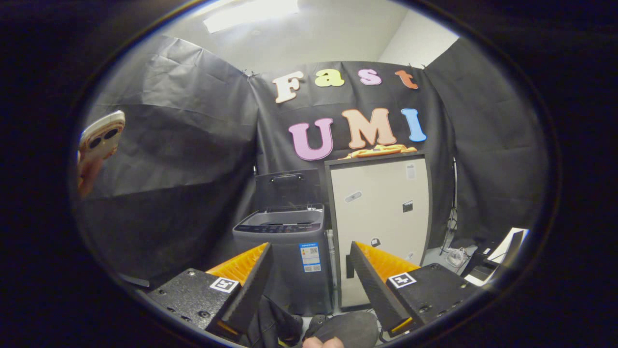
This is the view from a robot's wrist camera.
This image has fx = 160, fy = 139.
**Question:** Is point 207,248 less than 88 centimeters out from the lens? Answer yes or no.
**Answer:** yes

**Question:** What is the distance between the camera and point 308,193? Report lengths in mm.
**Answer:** 781

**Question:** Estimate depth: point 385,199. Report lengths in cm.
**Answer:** 43.4

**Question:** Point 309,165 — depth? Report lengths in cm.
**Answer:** 102.6

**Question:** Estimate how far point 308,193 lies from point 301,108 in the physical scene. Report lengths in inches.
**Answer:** 27.4

